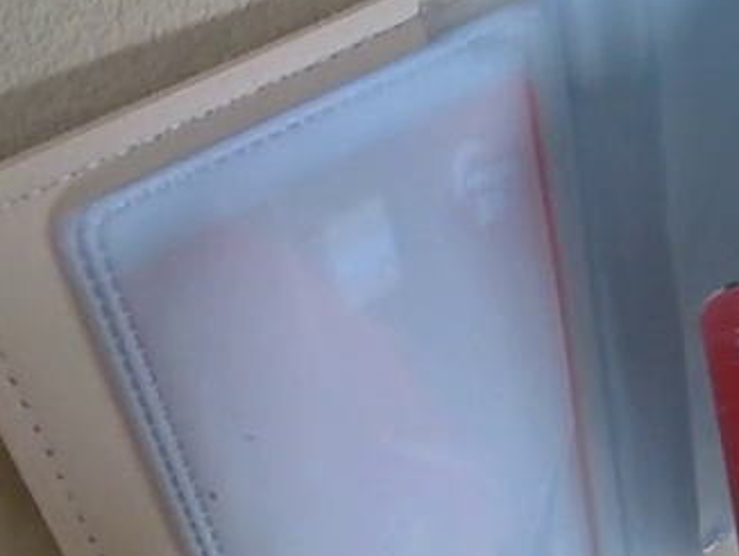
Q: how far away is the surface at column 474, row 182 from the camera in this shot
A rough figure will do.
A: 11 centimetres
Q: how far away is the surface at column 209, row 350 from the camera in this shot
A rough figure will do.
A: 9 centimetres
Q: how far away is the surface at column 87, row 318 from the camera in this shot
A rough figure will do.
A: 8 centimetres
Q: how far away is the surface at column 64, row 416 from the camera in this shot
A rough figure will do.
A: 9 centimetres
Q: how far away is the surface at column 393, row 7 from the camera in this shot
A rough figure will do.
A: 10 centimetres
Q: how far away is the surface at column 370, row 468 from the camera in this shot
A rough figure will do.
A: 11 centimetres
